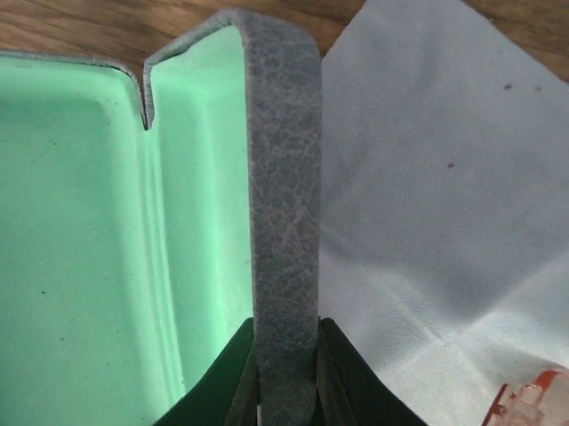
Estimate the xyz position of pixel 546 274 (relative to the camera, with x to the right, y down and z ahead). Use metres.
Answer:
(0.076, 0.018, 0.099)

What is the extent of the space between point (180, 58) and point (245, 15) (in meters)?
0.055

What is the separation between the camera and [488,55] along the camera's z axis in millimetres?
90

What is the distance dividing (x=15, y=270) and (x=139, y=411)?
0.238ft

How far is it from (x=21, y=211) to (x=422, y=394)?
151mm

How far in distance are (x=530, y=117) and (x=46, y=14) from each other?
0.539 ft

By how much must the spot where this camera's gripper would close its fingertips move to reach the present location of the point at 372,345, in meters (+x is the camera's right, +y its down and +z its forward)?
(0.031, 0.013, 0.028)

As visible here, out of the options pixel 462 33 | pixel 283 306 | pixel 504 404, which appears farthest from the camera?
pixel 504 404

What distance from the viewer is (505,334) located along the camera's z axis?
0.108 meters

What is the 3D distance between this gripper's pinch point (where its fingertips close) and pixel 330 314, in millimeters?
34

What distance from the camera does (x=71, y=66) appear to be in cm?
12.0

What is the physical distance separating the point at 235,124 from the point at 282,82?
5.2 cm

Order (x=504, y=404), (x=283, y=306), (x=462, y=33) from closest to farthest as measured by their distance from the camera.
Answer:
(x=283, y=306)
(x=462, y=33)
(x=504, y=404)

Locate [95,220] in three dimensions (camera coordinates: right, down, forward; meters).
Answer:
(-0.068, 0.003, 0.126)

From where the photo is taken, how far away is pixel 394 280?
0.114 m

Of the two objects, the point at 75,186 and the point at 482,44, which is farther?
the point at 75,186

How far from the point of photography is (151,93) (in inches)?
4.66

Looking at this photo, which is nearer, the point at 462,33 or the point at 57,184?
the point at 462,33

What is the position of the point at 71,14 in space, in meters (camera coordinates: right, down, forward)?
(-0.076, -0.072, 0.124)

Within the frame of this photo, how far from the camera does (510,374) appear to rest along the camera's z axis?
0.111m

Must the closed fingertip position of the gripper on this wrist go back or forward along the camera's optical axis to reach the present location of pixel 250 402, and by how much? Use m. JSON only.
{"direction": "back", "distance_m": 0.027}

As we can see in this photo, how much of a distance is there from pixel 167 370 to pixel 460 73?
0.481 ft

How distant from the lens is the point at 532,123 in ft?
0.298

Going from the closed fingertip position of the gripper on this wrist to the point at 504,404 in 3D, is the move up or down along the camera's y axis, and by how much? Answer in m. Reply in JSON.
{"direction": "down", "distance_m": 0.027}

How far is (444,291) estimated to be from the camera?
11.0 cm

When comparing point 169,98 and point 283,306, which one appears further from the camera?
point 169,98

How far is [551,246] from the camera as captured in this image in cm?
9.7
